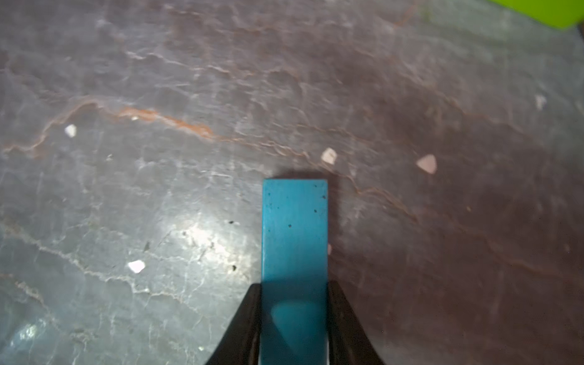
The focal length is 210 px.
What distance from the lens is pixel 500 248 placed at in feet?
0.336

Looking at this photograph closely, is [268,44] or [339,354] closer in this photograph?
[339,354]

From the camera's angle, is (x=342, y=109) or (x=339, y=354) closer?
(x=339, y=354)

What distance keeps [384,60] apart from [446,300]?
11.5 cm

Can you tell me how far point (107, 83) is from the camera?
0.114 m

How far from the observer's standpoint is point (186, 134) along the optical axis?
11.2 cm

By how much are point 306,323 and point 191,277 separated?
63 mm

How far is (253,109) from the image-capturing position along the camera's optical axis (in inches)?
4.32

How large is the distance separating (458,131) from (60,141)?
212 mm

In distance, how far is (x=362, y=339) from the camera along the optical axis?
0.068 meters

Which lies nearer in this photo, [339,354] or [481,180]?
[339,354]

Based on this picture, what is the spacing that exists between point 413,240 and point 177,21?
164 mm

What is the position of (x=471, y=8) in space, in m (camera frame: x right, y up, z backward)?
(0.089, 0.081, -0.104)

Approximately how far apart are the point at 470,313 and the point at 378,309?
43mm

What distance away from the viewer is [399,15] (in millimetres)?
106

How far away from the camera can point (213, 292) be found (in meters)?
0.110

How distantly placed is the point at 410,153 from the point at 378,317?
0.255ft

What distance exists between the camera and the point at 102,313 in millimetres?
114

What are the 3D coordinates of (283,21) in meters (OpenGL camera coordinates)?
(-0.005, 0.079, -0.109)

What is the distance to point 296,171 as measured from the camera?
4.26 inches

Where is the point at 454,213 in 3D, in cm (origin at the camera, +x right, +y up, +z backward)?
(7.9, -1.4, -10.4)
